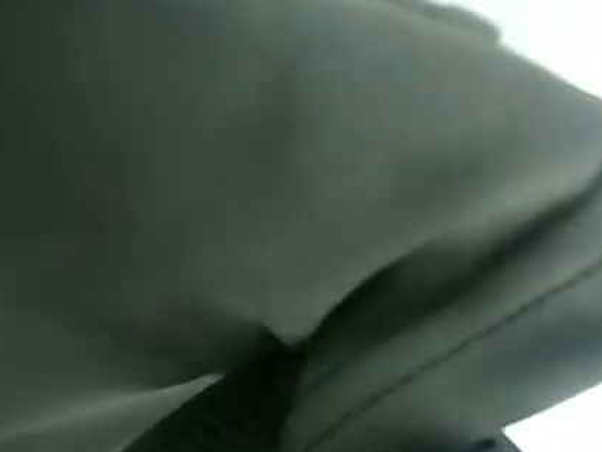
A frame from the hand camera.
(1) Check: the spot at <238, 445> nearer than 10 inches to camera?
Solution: Yep.
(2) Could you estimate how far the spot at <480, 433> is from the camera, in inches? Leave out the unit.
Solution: 3.9
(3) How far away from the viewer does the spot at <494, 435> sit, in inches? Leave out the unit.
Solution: 3.9
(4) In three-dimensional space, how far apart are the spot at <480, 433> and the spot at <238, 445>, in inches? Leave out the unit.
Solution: 1.5
